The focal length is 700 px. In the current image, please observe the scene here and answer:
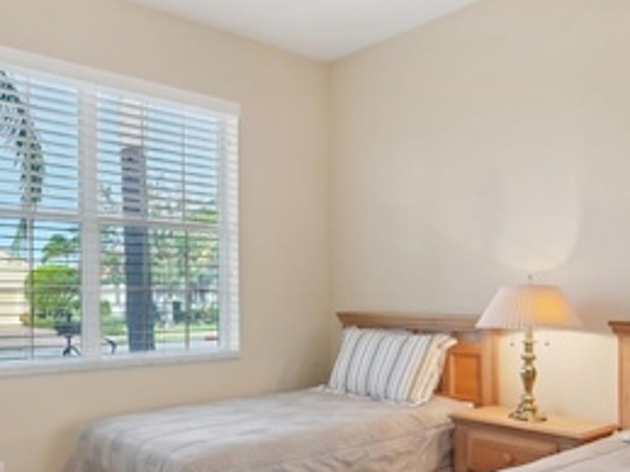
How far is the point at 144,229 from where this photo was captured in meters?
3.73

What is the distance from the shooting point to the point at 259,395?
402 centimetres

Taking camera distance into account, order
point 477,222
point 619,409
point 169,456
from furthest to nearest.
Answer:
point 477,222
point 619,409
point 169,456

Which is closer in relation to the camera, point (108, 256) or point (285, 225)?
point (108, 256)

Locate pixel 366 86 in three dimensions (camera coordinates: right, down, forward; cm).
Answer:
(29, -91, 446)

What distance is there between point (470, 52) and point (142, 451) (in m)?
2.66

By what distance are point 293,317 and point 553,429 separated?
5.73ft

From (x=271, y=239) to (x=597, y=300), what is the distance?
181cm

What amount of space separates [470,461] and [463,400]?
492 millimetres

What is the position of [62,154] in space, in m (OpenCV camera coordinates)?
(-1.26, -0.40, 3.38)

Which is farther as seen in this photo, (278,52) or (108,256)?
(278,52)

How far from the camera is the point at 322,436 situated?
2.93m

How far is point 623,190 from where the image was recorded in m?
3.33

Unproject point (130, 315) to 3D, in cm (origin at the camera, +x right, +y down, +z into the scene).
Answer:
(-99, 42, 362)

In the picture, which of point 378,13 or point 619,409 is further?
point 378,13

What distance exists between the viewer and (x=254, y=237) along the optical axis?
4183mm

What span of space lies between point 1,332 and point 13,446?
528mm

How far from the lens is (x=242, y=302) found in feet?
13.4

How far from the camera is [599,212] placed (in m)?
3.40

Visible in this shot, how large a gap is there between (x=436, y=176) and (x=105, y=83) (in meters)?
1.86

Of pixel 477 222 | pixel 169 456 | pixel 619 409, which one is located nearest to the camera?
pixel 169 456

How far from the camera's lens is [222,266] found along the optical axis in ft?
13.4

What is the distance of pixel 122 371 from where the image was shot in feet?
11.4
